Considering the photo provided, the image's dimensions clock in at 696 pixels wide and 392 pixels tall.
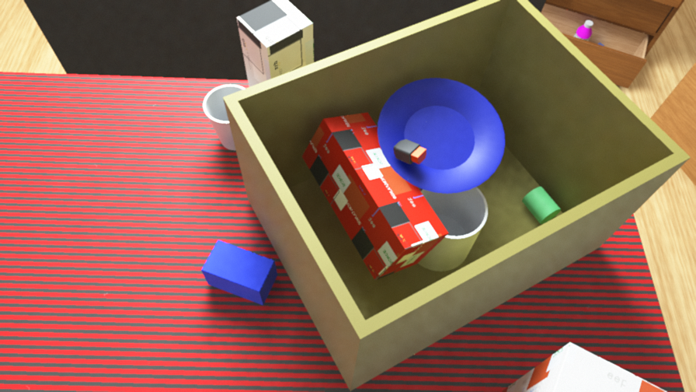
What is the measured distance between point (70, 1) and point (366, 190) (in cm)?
97.1

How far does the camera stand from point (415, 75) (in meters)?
0.720

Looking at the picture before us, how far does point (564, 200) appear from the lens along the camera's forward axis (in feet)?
2.507

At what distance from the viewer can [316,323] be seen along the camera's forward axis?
26.22 inches

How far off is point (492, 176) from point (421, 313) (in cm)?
36.7

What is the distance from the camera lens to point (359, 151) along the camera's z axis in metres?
0.638

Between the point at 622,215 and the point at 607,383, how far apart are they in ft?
0.843

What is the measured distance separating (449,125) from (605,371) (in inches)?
13.34

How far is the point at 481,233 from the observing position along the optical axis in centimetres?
75.8

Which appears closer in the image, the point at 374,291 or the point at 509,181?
the point at 374,291

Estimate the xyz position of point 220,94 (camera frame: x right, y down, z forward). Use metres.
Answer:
(-0.184, -0.147, 0.786)

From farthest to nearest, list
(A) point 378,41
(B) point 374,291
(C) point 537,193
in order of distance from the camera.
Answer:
(C) point 537,193
(B) point 374,291
(A) point 378,41

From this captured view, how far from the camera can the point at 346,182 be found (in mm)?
635

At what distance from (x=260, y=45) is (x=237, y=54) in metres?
0.700

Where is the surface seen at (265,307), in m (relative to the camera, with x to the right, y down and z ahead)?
(-0.106, 0.143, 0.696)

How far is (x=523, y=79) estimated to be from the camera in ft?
2.411

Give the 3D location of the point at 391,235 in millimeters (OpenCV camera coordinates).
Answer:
(48, 43, 591)

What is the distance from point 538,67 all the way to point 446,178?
0.656 feet

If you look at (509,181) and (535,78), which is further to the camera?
(509,181)

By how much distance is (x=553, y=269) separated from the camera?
702mm

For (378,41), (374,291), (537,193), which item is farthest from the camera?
(537,193)

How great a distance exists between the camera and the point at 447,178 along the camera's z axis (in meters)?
0.649

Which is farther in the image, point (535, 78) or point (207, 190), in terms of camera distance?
point (207, 190)
